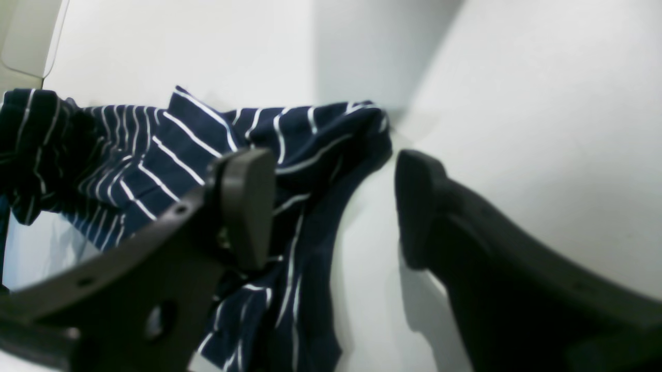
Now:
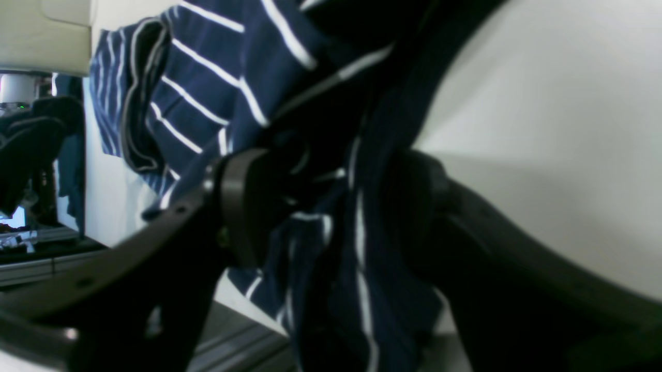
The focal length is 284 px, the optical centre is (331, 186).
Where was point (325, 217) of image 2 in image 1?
[267, 289]
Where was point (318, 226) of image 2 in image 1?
[263, 295]
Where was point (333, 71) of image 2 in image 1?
[278, 204]
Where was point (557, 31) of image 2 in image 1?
[385, 204]
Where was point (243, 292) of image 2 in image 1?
hidden
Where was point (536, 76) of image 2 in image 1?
[377, 222]
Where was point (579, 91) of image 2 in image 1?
[393, 233]
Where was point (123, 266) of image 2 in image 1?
on the gripper
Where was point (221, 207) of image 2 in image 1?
on the gripper
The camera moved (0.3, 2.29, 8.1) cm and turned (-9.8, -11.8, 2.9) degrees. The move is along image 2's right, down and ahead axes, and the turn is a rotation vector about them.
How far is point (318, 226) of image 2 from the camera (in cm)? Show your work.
In image 1: (263, 295)
Lens distortion: small
With the camera's turn undone = (263, 295) rotated by (9.8, 11.8, -2.9) degrees = (329, 242)
Disparity in y = 242 − 226 = 16 px
Pixels from centre = 242 − 186 = 56 px
Depth = (focal length × move down − pixels from centre × move ahead) ÷ disparity = (284 × 2.29 − 56 × 8.1) ÷ 16 = (650.36 − 453.6) ÷ 16 = 196.76 ÷ 16 = 12.3 cm
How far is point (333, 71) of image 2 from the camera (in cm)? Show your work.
In image 1: (278, 204)
Lens distortion: small
With the camera's turn undone = (278, 204) rotated by (9.8, 11.8, -2.9) degrees = (337, 156)
Disparity in y = 156 − 71 = 85 px
Pixels from centre = 156 − 186 = -30 px
Depth = (focal length × move down − pixels from centre × move ahead) ÷ disparity = (284 × 2.29 − (-30) × 8.1) ÷ 85 = (650.36 − (-243)) ÷ 85 = 893.36 ÷ 85 = 10.5 cm
